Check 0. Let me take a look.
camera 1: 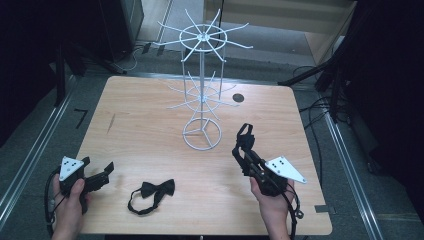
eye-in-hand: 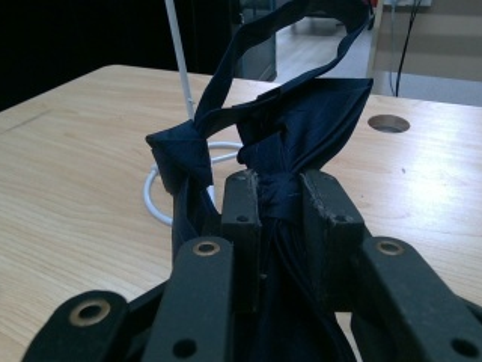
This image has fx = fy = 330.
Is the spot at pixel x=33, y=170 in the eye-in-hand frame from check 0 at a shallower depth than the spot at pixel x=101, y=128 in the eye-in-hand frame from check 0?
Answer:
Yes.
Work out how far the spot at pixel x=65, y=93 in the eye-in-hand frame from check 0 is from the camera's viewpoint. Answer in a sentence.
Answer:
The estimated depth of the spot at pixel x=65, y=93 in the eye-in-hand frame from check 0 from the camera is 56.6 centimetres.
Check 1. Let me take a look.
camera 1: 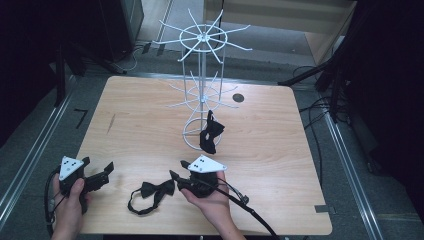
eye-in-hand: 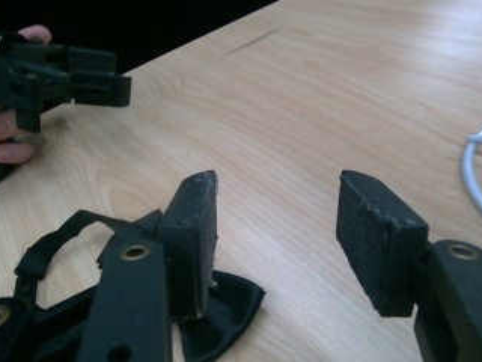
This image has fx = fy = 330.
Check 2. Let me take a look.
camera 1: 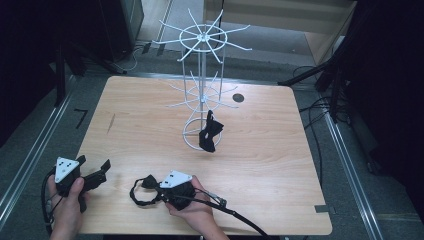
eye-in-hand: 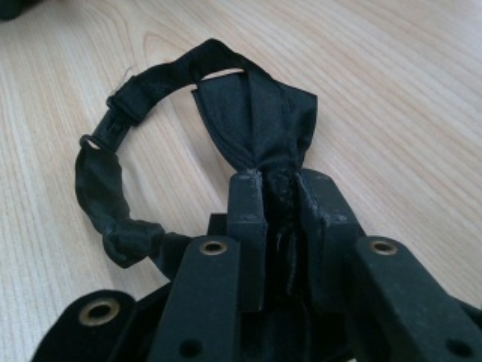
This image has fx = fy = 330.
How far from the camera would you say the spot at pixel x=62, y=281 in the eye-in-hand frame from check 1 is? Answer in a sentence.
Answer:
Looking through the camera, the spot at pixel x=62, y=281 in the eye-in-hand frame from check 1 is about 19.7 centimetres away.
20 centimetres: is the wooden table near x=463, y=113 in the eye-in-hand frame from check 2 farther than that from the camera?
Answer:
No.
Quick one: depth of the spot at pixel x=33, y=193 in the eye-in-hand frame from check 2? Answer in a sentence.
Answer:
Relative to the camera, the spot at pixel x=33, y=193 in the eye-in-hand frame from check 2 sits at a depth of 13.0 centimetres.
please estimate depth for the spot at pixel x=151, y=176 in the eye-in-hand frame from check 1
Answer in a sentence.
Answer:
Looking through the camera, the spot at pixel x=151, y=176 in the eye-in-hand frame from check 1 is about 24.9 centimetres away.
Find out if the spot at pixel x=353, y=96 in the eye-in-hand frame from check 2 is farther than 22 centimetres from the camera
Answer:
No.
